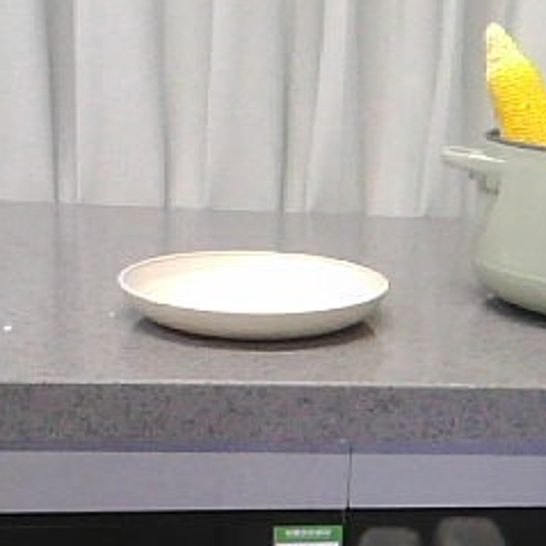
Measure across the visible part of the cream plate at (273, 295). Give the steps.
True size ≈ 18.0 cm
Edge pixels: (129, 295), (382, 295)
Size in pixels = 382 - 129 = 253 px
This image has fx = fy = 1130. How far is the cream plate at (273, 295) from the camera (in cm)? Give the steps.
Distance from the camera = focal length * true size / size in pixels = 1130 * 18.0 / 253 = 80.4 cm
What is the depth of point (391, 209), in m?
1.313
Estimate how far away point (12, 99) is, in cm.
122.2
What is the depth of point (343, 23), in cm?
122.3
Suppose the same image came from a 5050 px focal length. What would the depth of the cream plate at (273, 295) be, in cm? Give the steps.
Distance from the camera = focal length * true size / size in pixels = 5050 * 18.0 / 253 = 359.3 cm
